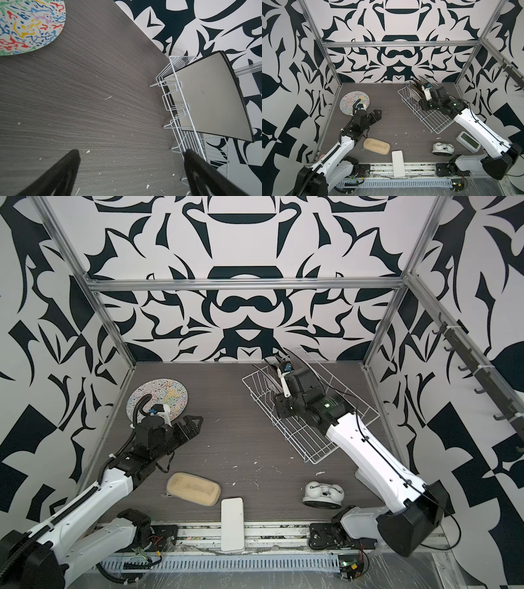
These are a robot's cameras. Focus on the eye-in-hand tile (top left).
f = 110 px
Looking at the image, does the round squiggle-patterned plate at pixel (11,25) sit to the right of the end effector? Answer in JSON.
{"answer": false}

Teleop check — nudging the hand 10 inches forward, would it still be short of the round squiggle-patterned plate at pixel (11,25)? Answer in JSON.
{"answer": false}

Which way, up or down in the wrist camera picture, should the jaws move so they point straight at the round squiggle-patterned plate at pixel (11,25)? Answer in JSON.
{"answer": "up"}

